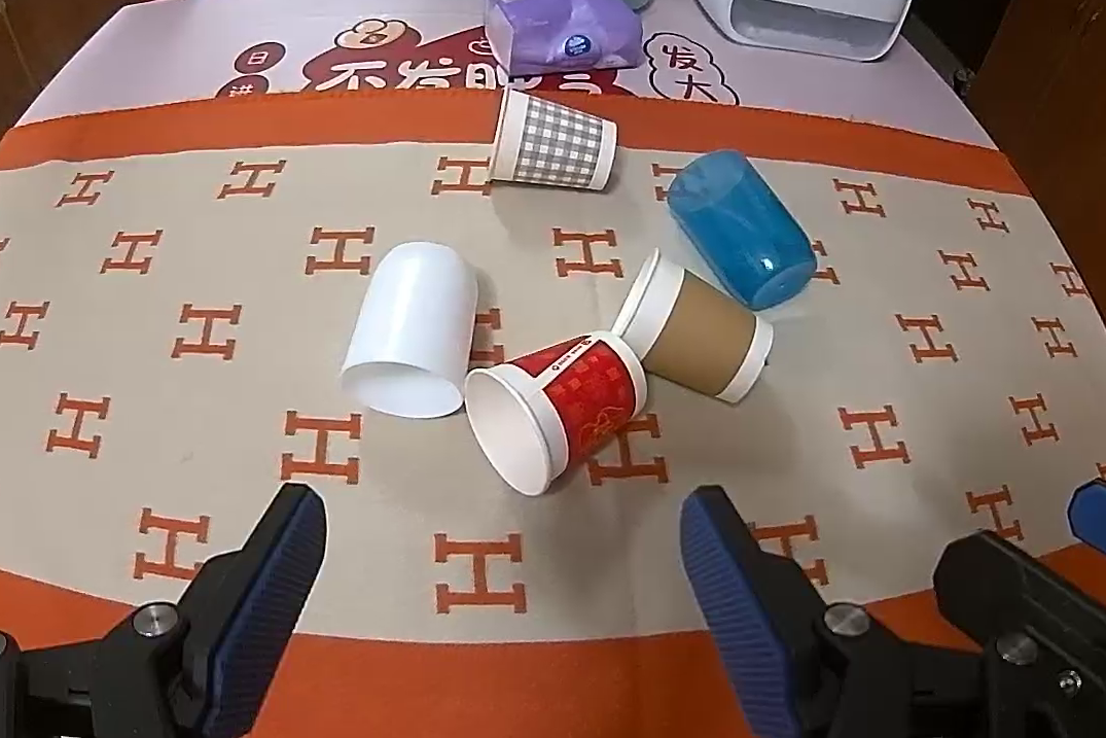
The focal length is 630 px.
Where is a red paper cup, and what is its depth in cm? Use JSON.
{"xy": [541, 410], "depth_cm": 30.2}
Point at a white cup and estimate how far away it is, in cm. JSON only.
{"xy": [409, 340], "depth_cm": 33.5}
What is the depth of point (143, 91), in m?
0.576
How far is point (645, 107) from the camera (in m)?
0.567
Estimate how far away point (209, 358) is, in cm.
38.7
